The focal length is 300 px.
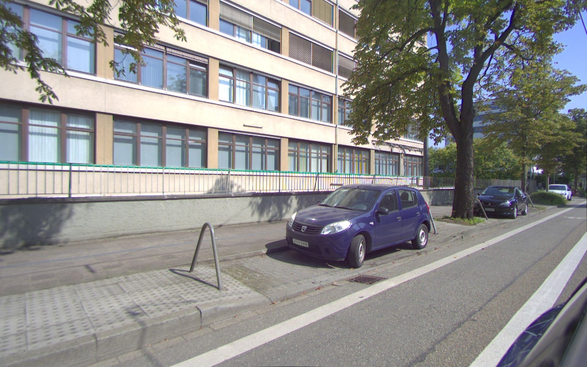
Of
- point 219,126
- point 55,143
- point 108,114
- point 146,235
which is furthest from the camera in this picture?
point 219,126

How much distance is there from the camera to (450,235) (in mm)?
8636

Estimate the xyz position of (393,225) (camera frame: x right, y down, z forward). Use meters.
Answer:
(2.18, 0.93, 6.39)

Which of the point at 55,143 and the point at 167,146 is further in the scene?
the point at 167,146

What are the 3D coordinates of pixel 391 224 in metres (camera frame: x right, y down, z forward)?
(2.14, 0.89, 6.37)

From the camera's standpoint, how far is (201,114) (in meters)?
18.2

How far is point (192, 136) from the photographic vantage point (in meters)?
18.4

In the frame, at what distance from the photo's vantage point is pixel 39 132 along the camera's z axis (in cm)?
1368

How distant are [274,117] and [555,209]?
18021 millimetres

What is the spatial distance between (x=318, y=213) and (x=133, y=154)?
13589 millimetres

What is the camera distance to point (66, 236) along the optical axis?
660 cm

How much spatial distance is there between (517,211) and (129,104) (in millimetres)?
19225

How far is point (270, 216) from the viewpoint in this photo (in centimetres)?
1029

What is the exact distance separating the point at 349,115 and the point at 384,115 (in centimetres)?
301

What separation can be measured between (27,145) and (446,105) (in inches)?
681

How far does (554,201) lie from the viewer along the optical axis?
850 inches

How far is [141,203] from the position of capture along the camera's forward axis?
758 cm

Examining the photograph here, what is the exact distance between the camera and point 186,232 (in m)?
7.99

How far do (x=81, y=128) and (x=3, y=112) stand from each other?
2768 mm

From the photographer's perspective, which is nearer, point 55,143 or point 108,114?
point 55,143

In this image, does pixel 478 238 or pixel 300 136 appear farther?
pixel 300 136

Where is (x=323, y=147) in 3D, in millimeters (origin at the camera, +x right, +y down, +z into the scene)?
(2827, -2641, 25777)

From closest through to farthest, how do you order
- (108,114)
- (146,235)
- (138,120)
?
(146,235)
(108,114)
(138,120)
